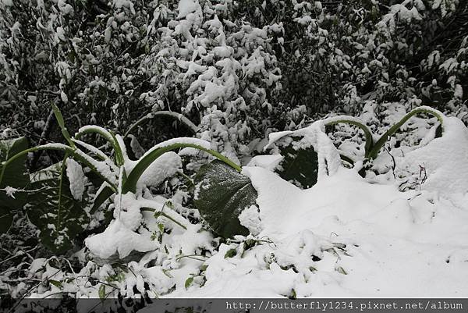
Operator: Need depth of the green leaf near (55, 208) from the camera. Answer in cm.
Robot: 292.8 centimeters
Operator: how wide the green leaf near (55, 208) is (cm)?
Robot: 28.8 centimeters
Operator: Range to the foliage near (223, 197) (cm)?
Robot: 269.4 centimeters
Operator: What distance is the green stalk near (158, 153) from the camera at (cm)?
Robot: 279.9 centimeters
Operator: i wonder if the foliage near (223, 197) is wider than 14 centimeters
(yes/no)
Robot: yes
